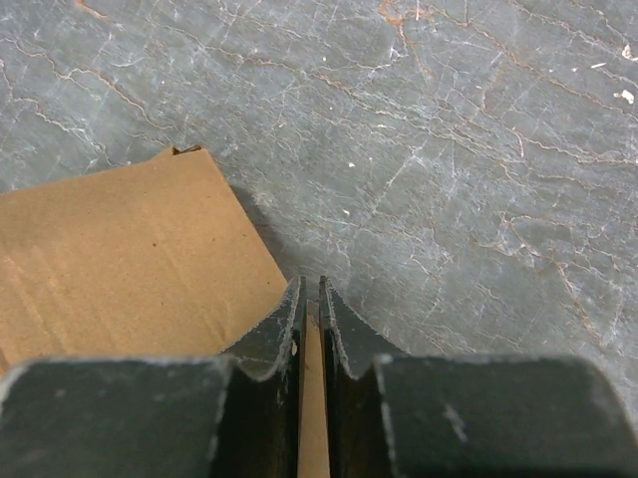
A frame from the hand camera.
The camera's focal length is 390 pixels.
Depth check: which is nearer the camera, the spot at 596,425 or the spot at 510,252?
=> the spot at 596,425
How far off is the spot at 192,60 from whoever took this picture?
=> 22.0 cm
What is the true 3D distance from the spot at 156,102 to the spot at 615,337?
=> 27.7 cm
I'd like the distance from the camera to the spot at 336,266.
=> 20.7 cm
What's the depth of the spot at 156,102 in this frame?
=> 21.8 cm
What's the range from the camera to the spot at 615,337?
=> 19.9 cm
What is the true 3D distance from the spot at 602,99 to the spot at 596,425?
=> 24.3 cm
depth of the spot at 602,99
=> 21.1 cm
